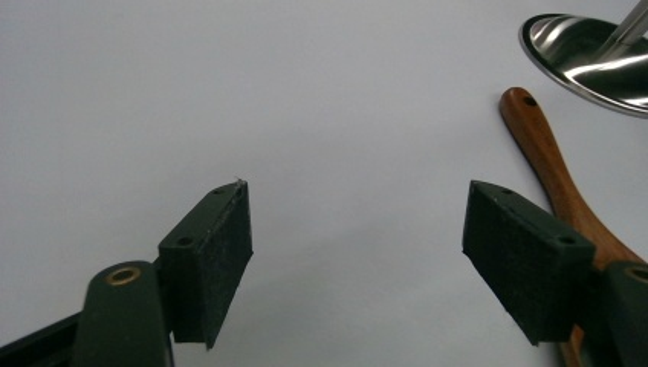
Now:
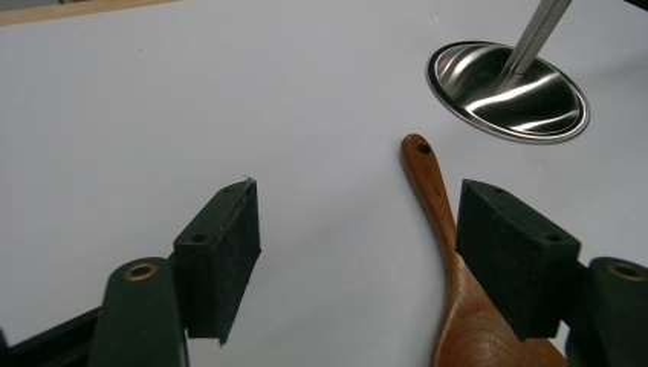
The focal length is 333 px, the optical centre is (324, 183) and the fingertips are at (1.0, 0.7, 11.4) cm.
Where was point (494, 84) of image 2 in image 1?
[598, 52]
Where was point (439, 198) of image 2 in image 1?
[551, 147]
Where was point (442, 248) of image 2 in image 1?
[556, 196]
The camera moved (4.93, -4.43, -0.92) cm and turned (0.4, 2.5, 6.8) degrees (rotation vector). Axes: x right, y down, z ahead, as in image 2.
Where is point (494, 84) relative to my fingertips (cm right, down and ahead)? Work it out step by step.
In image 1: (598, 52)
Lens distortion: small
With the camera's turn undone = (598, 52) rotated by (-0.4, -2.5, -6.8) degrees = (557, 29)
Disparity in x = 557 - 494 = 63 px
Pixels from centre = 557 - 324 = 233 px
Depth = (focal length * move right - pixels from centre * move ahead) / disparity = (333 * 4.93 - 233 * (-0.92)) / 63 = (1641.69 - (-214.36)) / 63 = 1856.05 / 63 = 29.5 cm
Right of the camera ~ 15.3 cm
Down from the camera ~ -8.8 cm
From the fingertips = (right, down, depth) - fingertips = (15.3, -8.8, 29.5) - (1.0, 0.7, 11.4) = (14.3, -9.5, 18.1) cm
Between the fingers? no
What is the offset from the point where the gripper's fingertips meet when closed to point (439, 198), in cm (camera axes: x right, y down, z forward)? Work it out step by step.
In image 1: (551, 147)
Lens distortion: small
With the camera's turn undone = (551, 147) rotated by (-0.4, -2.5, -6.8) degrees = (525, 125)
Disparity in x = 525 - 439 = 86 px
Pixels from centre = 525 - 324 = 201 px
Depth = (focal length * move right - pixels from centre * move ahead) / disparity = (333 * 4.93 - 201 * (-0.92)) / 86 = (1641.69 - (-184.92)) / 86 = 1826.61 / 86 = 21.2 cm
Right of the camera = (x - centre x) * depth / focal length = (439 - 324) * 21.2 / 333 = 7.3 cm
Down from the camera = (y - centre y) * depth / focal length = (198 - 183) * 21.2 / 333 = 1.0 cm
From the fingertips = (right, down, depth) - fingertips = (7.3, 1.0, 21.2) - (1.0, 0.7, 11.4) = (6.3, 0.3, 9.8) cm
Between the fingers? no
